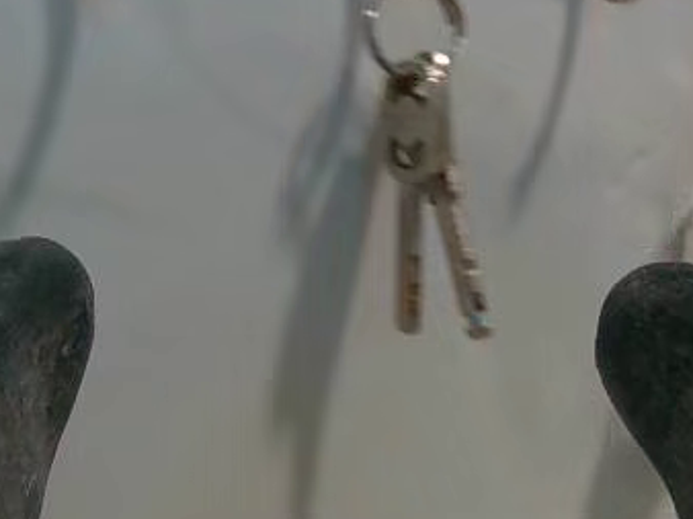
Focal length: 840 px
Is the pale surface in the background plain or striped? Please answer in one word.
Plain
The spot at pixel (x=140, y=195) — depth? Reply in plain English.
It's 162 millimetres away.
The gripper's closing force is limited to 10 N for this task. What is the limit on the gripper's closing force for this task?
The closing force is limited to 10 N.
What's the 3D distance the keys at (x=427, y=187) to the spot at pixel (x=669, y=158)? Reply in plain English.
Around 100 millimetres.
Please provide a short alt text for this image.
Keys hanging between two gripper fingers
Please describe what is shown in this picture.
Two metal keys hang from a ring in front of a pale surface on which shadows fall, with a dark, rounded gripper finger visible at each side.
